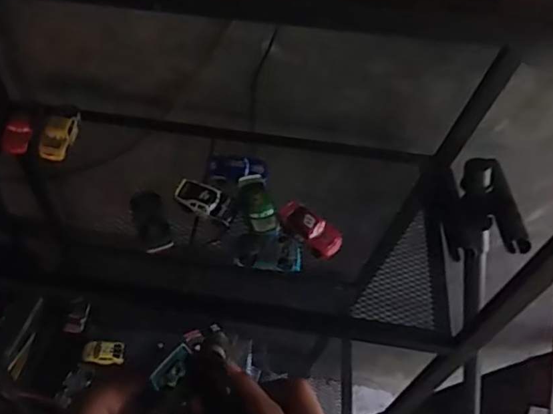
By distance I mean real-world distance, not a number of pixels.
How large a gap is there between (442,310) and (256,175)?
0.239 m

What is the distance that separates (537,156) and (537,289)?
0.315 metres

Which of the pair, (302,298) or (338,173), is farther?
(302,298)

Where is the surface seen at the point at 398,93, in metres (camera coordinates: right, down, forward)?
(0.138, -0.133, 0.618)

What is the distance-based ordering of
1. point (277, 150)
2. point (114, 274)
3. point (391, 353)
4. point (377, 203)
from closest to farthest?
point (277, 150) → point (377, 203) → point (114, 274) → point (391, 353)

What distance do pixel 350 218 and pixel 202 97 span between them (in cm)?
33.4

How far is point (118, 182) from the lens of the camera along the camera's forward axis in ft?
2.593

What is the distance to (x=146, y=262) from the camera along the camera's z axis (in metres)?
0.933

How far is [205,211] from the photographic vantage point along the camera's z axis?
0.560 m

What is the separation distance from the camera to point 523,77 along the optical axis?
57.0 cm

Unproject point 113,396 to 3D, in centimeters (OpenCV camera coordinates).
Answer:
(-11.0, 12.8, 33.5)

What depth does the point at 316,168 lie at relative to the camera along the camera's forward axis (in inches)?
29.45

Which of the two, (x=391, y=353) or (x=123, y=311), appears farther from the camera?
(x=391, y=353)

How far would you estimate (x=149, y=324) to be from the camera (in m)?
0.953

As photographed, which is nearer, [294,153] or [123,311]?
[294,153]

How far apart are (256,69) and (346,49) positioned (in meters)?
0.101

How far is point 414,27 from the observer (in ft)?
0.906

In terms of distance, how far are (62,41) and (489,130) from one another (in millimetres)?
522

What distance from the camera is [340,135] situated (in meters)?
0.681

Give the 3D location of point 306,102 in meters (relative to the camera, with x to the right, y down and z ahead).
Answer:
(0.035, -0.129, 0.638)

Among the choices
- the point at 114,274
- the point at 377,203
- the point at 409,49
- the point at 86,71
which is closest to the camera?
the point at 409,49

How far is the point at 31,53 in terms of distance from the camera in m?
0.604

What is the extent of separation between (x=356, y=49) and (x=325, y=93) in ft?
0.225
